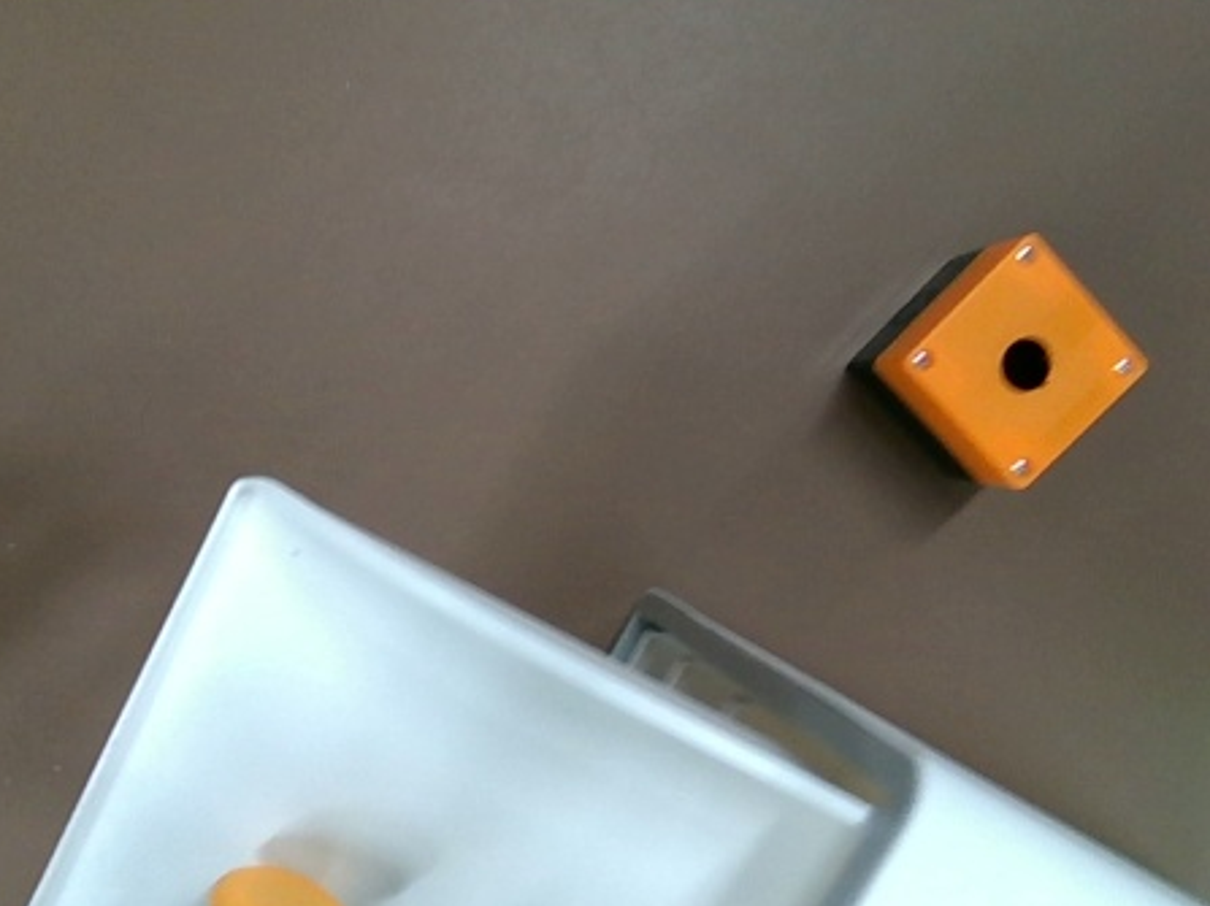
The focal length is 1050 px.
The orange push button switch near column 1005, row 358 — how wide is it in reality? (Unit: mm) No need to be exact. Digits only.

91

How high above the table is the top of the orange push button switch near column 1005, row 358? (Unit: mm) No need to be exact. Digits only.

63

